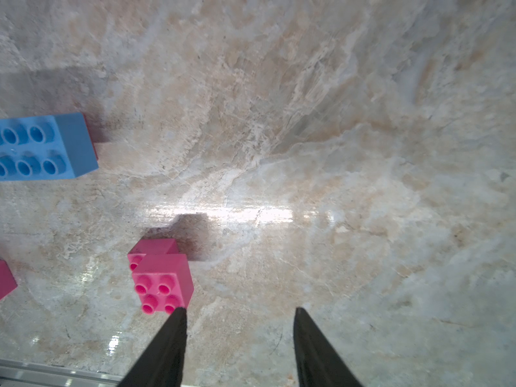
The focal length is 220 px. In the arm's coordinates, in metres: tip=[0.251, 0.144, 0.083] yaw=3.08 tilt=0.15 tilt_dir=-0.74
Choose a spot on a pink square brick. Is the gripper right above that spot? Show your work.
Pink square brick: at (148, 246)
Spot straight below the gripper: (257, 229)
Offset right in the image: about -0.083 m
Offset up in the image: about -0.014 m
Image right, in the arm's axes = (cos(yaw), sin(yaw)) = (cos(3.08), sin(3.08)) = (-0.998, 0.062)
Image up, in the arm's axes = (-sin(yaw), cos(yaw)) = (-0.062, -0.998)
Move = offset right * image right + offset up * image up = -0.083 * (-0.998, 0.062) + (-0.014) * (-0.062, -0.998) = (0.084, 0.009) m
Goal = tip + move = (0.251, 0.144) + (0.084, 0.009) = (0.335, 0.153) m
Distance to move = sqrt(0.084^2 + 0.009^2) = 0.084 m
Lined up (within 0.02 m)? 0.084 >= 0.02, so no
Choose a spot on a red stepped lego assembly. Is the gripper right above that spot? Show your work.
Red stepped lego assembly: at (158, 266)
Spot straight below the gripper: (257, 229)
Offset right in the image: about -0.063 m
Offset up in the image: about -0.013 m
Image right, in the arm's axes = (cos(yaw), sin(yaw)) = (cos(3.08), sin(3.08)) = (-0.998, 0.062)
Image up, in the arm's axes = (-sin(yaw), cos(yaw)) = (-0.062, -0.998)
Move = offset right * image right + offset up * image up = -0.063 * (-0.998, 0.062) + (-0.013) * (-0.062, -0.998) = (0.064, 0.009) m
Goal = tip + move = (0.251, 0.144) + (0.064, 0.009) = (0.315, 0.153) m
Distance to move = sqrt(0.064^2 + 0.009^2) = 0.065 m
Lined up (within 0.02 m)? 0.065 >= 0.02, so no
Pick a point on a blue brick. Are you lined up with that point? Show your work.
Blue brick: at (37, 148)
Spot straight below the gripper: (257, 229)
Offset right in the image: about -0.117 m
Offset up in the image: about 0.061 m
Image right, in the arm's axes = (cos(yaw), sin(yaw)) = (cos(3.08), sin(3.08)) = (-0.998, 0.062)
Image up, in the arm's axes = (-sin(yaw), cos(yaw)) = (-0.062, -0.998)
Move = offset right * image right + offset up * image up = -0.117 * (-0.998, 0.062) + 0.061 * (-0.062, -0.998) = (0.113, -0.068) m
Goal = tip + move = (0.251, 0.144) + (0.113, -0.068) = (0.364, 0.076) m
Distance to move = sqrt(0.113^2 + (-0.068)^2) = 0.132 m
Lined up (within 0.02 m)? 0.132 >= 0.02, so no
